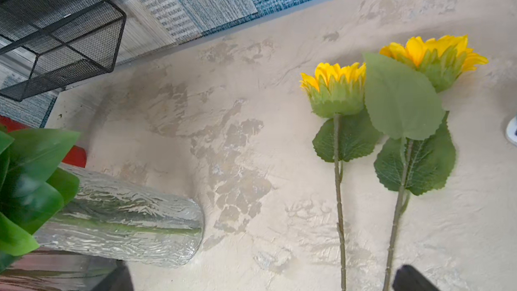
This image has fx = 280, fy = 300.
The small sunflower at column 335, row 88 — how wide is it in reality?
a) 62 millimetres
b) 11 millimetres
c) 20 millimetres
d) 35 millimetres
a
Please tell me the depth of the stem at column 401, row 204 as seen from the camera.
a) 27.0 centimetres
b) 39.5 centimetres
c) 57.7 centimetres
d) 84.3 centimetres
a
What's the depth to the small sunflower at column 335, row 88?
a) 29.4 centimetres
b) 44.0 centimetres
a
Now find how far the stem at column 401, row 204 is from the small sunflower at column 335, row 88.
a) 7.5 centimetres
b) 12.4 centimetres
b
